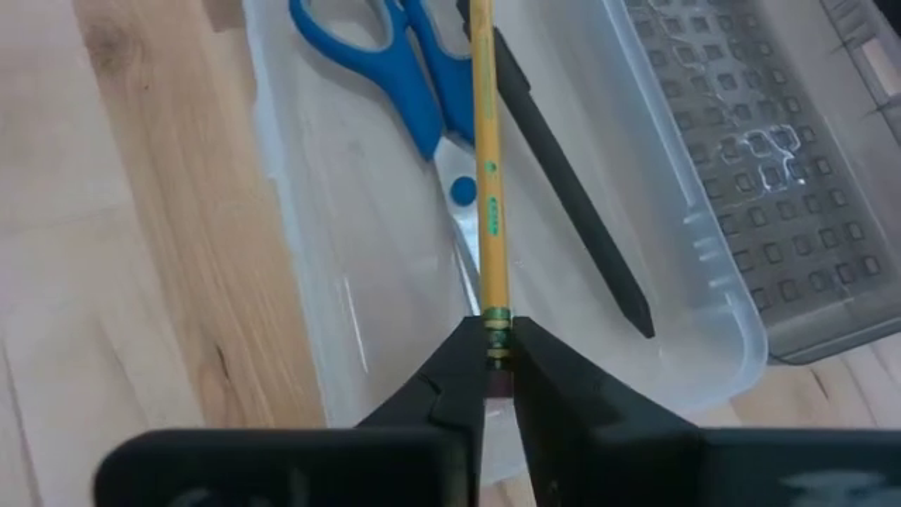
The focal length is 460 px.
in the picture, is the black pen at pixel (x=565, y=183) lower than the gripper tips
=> no
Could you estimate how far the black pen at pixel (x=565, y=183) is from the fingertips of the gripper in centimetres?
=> 8.0 centimetres
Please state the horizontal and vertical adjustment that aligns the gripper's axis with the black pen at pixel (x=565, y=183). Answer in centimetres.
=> 3.0 centimetres right and 2.2 centimetres up
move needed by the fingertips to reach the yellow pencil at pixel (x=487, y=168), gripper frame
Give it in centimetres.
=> 0.1 centimetres left, 3.5 centimetres up and 2.7 centimetres forward
